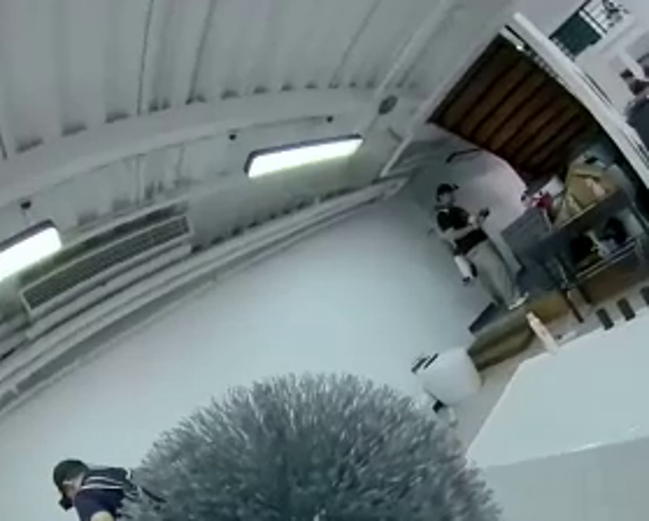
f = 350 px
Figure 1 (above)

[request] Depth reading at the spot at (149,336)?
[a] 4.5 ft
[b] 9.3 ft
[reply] [b]
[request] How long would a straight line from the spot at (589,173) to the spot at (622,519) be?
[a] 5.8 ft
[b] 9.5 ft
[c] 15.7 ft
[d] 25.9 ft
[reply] [b]
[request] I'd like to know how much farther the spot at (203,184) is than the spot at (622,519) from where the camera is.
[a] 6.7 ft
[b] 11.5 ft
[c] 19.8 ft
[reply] [a]
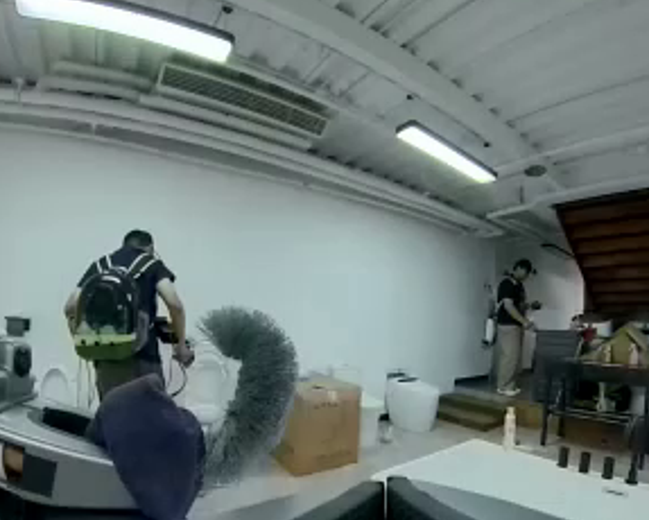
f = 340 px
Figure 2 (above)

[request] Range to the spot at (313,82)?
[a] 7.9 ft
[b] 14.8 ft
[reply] [a]
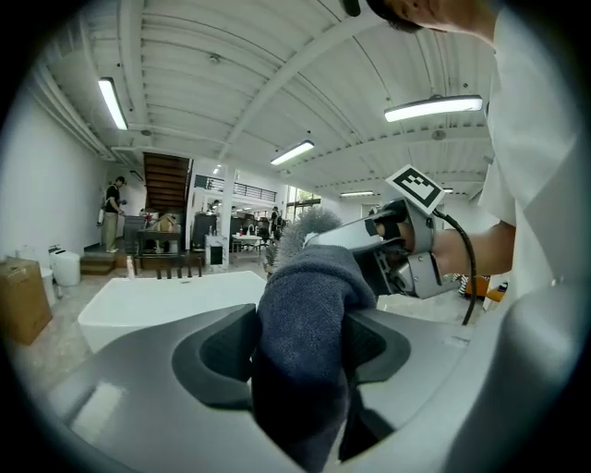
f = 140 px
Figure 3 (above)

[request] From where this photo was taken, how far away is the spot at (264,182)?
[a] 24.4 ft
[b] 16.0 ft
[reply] [b]
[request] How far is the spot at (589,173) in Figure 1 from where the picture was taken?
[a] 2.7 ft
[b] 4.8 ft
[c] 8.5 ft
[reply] [c]
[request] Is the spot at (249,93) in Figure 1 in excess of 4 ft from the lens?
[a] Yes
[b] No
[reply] [a]
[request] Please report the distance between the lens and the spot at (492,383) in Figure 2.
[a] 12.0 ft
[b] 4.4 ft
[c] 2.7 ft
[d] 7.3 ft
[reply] [a]
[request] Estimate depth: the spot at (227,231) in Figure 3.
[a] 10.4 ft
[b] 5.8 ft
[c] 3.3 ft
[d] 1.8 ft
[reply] [a]
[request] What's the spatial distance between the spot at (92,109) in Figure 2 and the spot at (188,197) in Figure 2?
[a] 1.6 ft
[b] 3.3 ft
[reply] [b]
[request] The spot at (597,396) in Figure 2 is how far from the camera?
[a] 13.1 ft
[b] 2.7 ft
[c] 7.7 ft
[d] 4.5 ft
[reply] [c]
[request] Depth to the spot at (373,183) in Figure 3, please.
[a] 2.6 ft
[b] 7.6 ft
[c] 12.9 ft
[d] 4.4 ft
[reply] [c]
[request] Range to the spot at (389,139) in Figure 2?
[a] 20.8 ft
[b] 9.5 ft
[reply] [b]
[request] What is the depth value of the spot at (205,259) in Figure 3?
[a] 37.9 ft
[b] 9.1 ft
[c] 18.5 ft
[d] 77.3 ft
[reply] [b]
